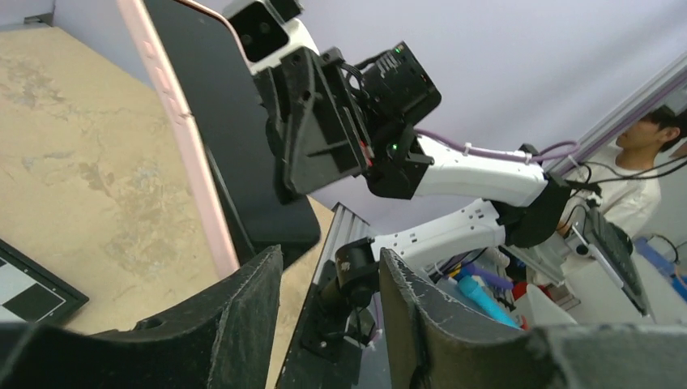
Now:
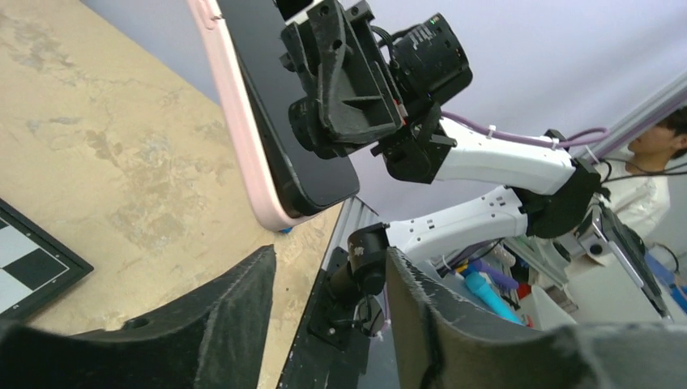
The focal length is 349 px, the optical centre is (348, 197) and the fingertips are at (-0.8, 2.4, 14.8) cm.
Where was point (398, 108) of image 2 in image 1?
[364, 150]
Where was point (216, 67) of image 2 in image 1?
[185, 155]
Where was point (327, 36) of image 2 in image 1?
[298, 85]
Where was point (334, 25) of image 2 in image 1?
[304, 75]
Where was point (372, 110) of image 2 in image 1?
[340, 154]
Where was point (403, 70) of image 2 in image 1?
[373, 98]
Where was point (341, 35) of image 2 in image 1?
[310, 85]
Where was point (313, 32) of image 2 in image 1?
[285, 80]
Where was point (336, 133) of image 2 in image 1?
[298, 194]
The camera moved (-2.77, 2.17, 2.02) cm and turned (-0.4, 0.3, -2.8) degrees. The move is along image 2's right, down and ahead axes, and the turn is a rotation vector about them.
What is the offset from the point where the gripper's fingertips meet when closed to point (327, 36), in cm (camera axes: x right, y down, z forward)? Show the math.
In image 1: (298, 85)
Lens distortion: small
With the camera's turn undone = (298, 85) rotated by (0.4, -0.3, 2.8) degrees = (302, 80)
Disparity in y = 80 − 36 = 44 px
Pixels from centre = 80 − 197 = -117 px
Depth = (focal length × move down − pixels from centre × move ahead) ÷ disparity = (349 × 2.17 − (-117) × 2.02) ÷ 44 = (757.33 − (-236.34)) ÷ 44 = 993.67 ÷ 44 = 22.6 cm
Right of the camera = (x − centre x) × depth ÷ focal length = (327 − 348) × 22.6 ÷ 349 = -1.4 cm
Down from the camera = (y − centre y) × depth ÷ focal length = (36 − 197) × 22.6 ÷ 349 = -10.4 cm
Offset = (right, down, depth) − fingertips = (-1.4, -10.4, 22.6) − (-0.8, 2.4, 14.8) = (-0.6, -12.8, 7.8) cm
Is that point where the fingertips would close? no
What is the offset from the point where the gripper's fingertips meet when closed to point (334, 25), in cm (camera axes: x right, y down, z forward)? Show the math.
In image 1: (304, 75)
Lens distortion: small
With the camera's turn undone = (304, 75) rotated by (0.4, -0.3, 2.8) degrees = (308, 70)
Disparity in y = 70 − 25 = 45 px
Pixels from centre = 70 − 197 = -127 px
Depth = (focal length × move down − pixels from centre × move ahead) ÷ disparity = (349 × 2.17 − (-127) × 2.02) ÷ 45 = (757.33 − (-256.54)) ÷ 45 = 1013.87 ÷ 45 = 22.5 cm
Right of the camera = (x − centre x) × depth ÷ focal length = (334 − 348) × 22.5 ÷ 349 = -0.9 cm
Down from the camera = (y − centre y) × depth ÷ focal length = (25 − 197) × 22.5 ÷ 349 = -11.1 cm
Offset = (right, down, depth) − fingertips = (-0.9, -11.1, 22.5) − (-0.8, 2.4, 14.8) = (-0.1, -13.5, 7.7) cm
Is that point where the fingertips would close? no
